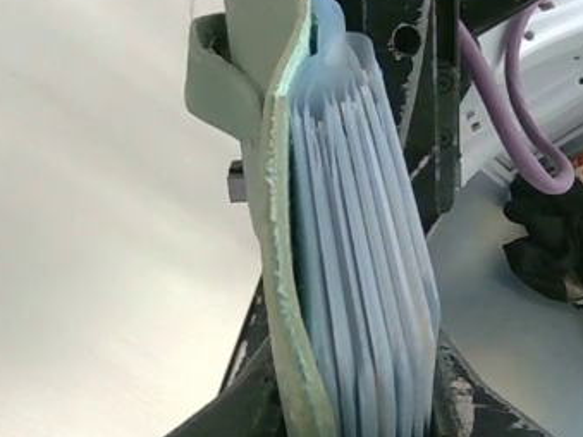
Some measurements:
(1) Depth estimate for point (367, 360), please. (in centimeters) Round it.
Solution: 10 cm
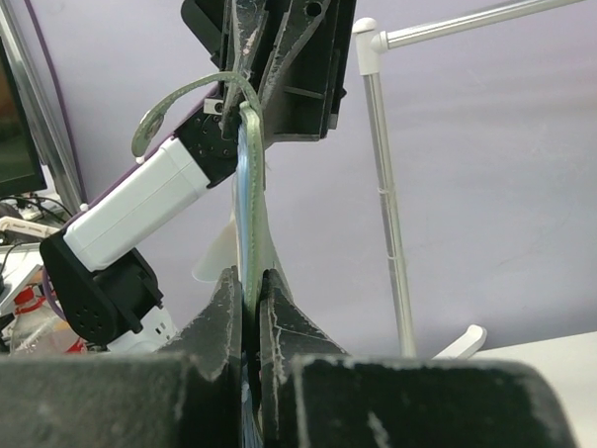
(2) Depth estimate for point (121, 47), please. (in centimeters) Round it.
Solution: 65 cm
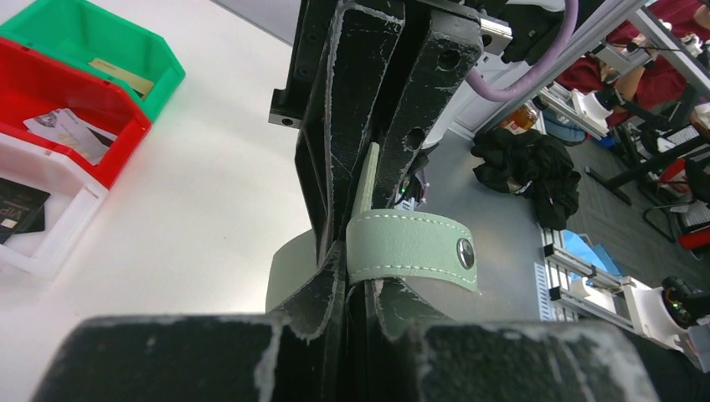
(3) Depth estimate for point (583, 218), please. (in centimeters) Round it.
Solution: 268 cm
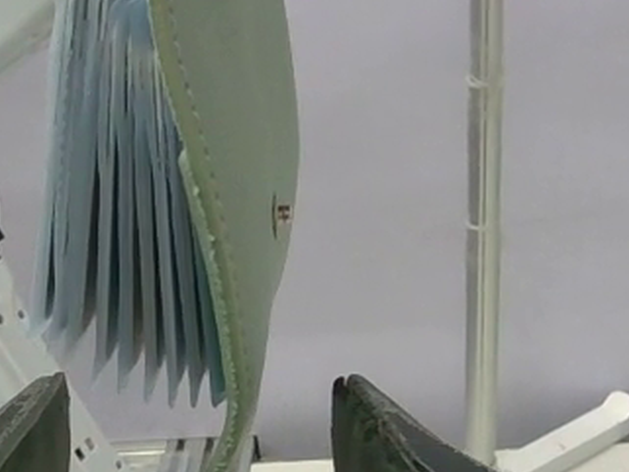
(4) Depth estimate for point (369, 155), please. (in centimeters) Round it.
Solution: 73 cm
